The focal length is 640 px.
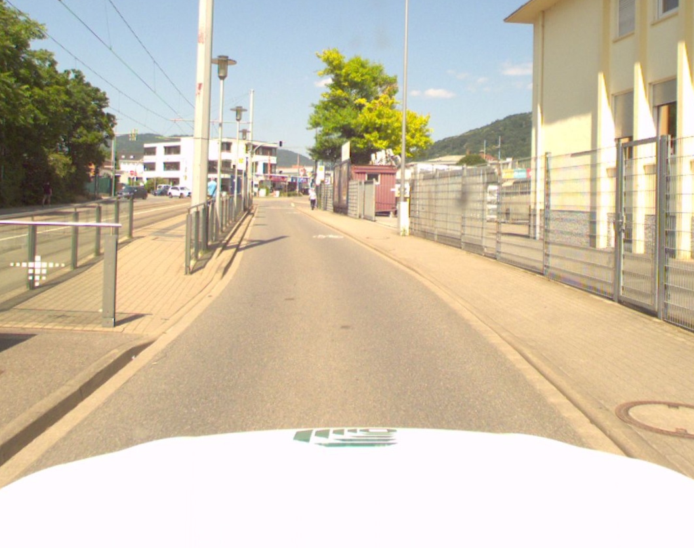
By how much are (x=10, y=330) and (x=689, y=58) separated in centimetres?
1295

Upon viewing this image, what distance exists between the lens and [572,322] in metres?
7.37

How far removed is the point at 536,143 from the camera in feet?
65.6

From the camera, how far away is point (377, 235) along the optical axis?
66.6 feet

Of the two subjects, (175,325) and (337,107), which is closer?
(175,325)

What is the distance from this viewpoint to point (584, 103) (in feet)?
55.0

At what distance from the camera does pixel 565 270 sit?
10.1 meters

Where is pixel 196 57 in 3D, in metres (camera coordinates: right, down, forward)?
(-3.18, -4.51, 12.91)

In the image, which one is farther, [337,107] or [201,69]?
[337,107]

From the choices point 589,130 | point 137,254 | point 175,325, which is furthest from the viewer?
point 589,130

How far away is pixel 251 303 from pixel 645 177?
10.2 m

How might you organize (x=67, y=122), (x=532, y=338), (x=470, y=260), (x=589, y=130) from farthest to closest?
(x=67, y=122)
(x=589, y=130)
(x=470, y=260)
(x=532, y=338)

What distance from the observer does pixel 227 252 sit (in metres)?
14.3

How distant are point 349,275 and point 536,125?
1141cm

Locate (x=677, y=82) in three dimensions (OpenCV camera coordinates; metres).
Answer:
(6.85, -3.91, 12.87)

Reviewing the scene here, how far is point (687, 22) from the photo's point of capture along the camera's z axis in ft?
41.1

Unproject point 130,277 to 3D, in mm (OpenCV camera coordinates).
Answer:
(-3451, 34, 10186)

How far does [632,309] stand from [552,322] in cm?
127

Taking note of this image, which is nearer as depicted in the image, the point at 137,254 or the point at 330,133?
the point at 137,254

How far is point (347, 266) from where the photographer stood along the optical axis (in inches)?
509

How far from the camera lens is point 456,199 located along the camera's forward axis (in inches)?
644

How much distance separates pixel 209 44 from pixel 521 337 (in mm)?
9539

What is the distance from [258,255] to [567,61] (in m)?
10.6
